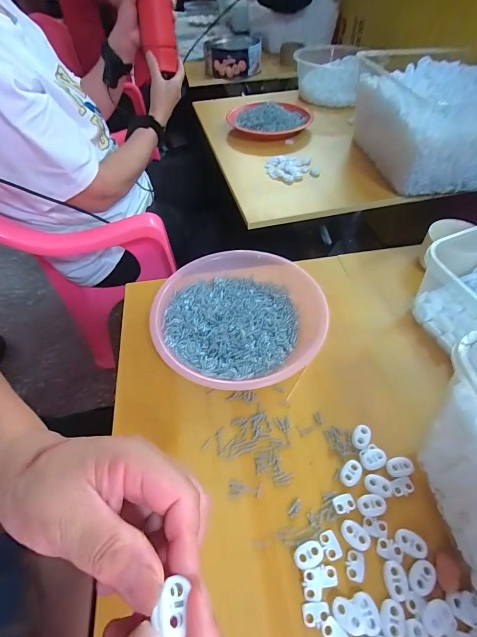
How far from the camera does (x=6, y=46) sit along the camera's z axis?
1.672 feet

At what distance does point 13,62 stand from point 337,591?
0.774 m

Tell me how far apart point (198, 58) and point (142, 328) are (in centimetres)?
126.3

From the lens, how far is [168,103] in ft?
2.271

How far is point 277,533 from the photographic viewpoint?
0.252 metres

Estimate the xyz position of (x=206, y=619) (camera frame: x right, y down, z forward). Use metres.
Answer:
(-0.013, 0.121, 0.130)

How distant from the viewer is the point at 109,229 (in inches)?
23.63

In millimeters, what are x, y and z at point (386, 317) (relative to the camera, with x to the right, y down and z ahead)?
(176, -2, 382)

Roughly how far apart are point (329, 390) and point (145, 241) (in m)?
0.482

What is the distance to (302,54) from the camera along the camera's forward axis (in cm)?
93.1

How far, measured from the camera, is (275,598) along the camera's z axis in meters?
0.230

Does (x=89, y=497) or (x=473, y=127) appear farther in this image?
(x=473, y=127)

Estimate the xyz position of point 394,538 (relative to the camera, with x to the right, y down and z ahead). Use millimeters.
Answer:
(119, 168, 246)

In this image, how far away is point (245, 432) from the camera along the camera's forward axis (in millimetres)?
302

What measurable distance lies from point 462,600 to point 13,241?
733mm

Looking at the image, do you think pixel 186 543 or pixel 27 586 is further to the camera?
pixel 27 586

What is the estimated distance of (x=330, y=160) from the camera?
0.648m

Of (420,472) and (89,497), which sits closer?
(89,497)

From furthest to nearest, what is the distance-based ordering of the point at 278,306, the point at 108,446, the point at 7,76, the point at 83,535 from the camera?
1. the point at 7,76
2. the point at 278,306
3. the point at 108,446
4. the point at 83,535

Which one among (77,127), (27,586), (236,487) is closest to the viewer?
(27,586)

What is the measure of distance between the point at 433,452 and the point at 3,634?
0.991 ft

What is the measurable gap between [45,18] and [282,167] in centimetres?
174.1

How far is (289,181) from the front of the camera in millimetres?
593
